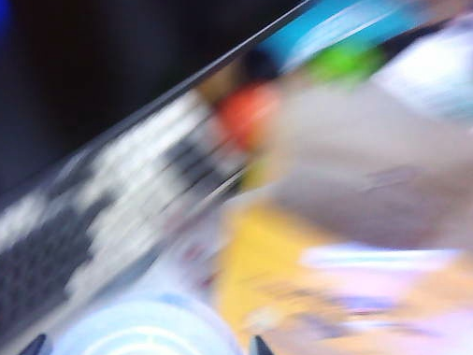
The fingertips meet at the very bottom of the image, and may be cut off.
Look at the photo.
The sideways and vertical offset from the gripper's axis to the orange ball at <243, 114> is 6.6 cm right and 9.6 cm down.
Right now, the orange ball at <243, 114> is 40.6 cm from the gripper tips.
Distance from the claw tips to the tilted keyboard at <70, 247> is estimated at 39.8 cm.
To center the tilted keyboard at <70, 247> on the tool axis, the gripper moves 12.6 cm left and 22.1 cm down.
